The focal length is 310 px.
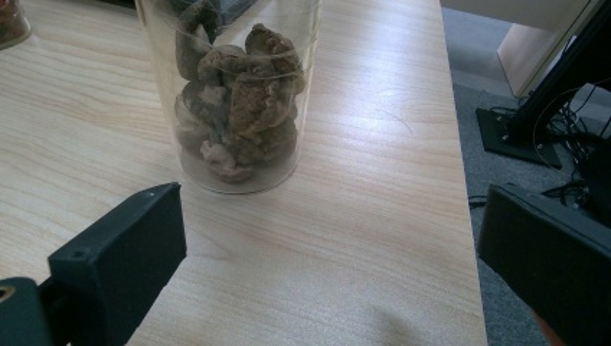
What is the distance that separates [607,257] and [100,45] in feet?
0.940

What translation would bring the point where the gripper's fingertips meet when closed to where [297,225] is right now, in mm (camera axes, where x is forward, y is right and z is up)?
(29, -12, -15)

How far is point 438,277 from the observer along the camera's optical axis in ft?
0.429

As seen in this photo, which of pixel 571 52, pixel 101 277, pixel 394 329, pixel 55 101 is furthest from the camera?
pixel 571 52

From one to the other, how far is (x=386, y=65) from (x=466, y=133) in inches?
49.14

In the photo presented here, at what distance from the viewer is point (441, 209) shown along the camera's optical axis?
6.15 inches

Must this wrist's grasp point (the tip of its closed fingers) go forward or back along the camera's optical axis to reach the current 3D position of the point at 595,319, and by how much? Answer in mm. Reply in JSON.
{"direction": "back", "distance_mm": 49}

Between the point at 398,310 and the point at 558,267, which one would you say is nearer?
the point at 558,267

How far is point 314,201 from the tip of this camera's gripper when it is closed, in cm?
3.9

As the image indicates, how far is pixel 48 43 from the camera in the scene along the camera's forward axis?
0.220 m

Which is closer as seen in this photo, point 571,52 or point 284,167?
point 284,167

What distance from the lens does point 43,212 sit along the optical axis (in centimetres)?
13.1

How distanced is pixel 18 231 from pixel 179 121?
77mm

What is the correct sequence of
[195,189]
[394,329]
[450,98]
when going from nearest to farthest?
[394,329] → [195,189] → [450,98]

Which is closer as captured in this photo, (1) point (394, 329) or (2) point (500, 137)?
(1) point (394, 329)

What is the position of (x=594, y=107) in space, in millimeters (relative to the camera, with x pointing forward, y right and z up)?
(1590, 1486, 340)

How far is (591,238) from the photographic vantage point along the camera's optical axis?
6.4 centimetres

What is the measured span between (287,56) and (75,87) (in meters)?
0.156

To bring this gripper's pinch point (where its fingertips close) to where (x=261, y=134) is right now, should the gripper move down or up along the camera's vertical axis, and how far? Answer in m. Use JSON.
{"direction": "up", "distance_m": 0.024}

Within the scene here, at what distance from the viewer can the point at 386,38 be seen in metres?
0.288

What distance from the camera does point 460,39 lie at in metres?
1.959

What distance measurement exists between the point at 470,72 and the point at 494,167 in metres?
0.741

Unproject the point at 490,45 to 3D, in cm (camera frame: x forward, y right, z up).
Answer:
(195.3, 117.5, 80.9)

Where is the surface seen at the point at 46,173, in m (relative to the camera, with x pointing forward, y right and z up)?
(0.145, -0.120, 0.000)

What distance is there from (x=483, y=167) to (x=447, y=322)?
1251 mm

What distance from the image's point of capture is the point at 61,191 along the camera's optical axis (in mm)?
139

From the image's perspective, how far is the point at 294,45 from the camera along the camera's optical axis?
11.0 cm
